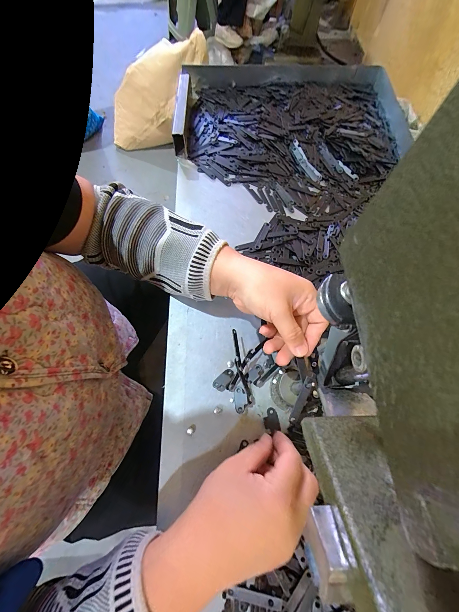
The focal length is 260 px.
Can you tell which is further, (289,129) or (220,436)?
(289,129)

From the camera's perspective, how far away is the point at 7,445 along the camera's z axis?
18.2 cm

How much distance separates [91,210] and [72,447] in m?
0.255

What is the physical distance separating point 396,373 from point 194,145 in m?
0.503

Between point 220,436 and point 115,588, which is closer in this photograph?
point 115,588

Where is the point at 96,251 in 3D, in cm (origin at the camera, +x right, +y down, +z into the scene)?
(-16.8, -6.9, 32.4)

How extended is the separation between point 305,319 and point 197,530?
207mm

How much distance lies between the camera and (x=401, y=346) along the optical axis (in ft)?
0.218

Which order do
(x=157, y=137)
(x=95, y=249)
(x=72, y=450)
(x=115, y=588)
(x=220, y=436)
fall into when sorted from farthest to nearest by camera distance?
(x=157, y=137) > (x=95, y=249) > (x=220, y=436) > (x=72, y=450) > (x=115, y=588)

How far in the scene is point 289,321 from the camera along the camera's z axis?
25.3cm

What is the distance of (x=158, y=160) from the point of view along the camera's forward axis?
5.001 feet

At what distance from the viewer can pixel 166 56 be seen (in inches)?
49.56

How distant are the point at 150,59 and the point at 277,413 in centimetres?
174.1

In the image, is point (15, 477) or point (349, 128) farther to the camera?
point (349, 128)

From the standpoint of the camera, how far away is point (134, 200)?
0.315m

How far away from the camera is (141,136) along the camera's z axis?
1478 mm

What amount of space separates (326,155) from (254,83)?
0.732ft

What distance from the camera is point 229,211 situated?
0.408m

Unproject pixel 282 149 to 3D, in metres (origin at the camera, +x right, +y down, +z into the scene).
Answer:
(0.094, -0.277, 0.453)

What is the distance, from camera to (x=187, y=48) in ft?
3.976

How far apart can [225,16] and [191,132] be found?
210.1cm

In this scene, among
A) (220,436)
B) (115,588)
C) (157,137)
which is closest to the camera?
(115,588)

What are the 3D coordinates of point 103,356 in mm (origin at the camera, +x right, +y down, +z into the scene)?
(-153, 61, 311)
